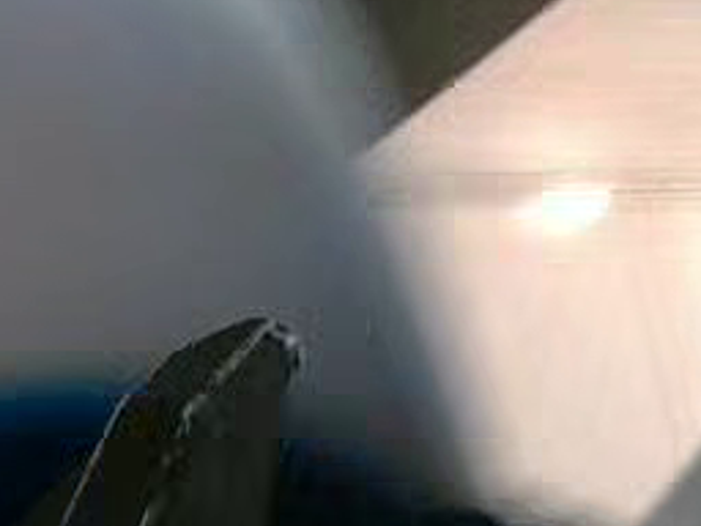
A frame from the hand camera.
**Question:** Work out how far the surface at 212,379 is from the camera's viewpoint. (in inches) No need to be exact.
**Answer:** 4 in

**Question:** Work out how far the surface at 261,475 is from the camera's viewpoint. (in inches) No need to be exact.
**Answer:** 4 in

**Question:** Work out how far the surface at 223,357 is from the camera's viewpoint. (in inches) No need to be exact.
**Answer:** 4 in

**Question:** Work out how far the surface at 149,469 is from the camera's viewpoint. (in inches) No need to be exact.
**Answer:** 3 in

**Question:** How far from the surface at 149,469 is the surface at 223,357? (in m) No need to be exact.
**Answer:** 0.02 m

